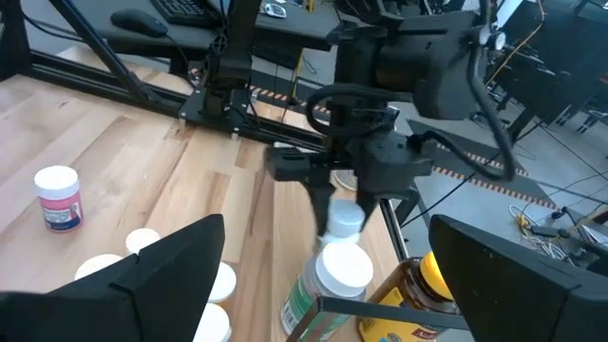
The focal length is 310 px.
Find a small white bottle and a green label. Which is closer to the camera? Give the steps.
Small white bottle: pixel (347, 215), depth ≈ 34.7 cm
Green label: pixel (292, 313), depth ≈ 31.0 cm
Compare the depths: 31.0 < 34.7
Answer: green label
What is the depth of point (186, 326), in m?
0.080
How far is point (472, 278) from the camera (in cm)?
8.4
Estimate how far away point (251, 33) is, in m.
0.534
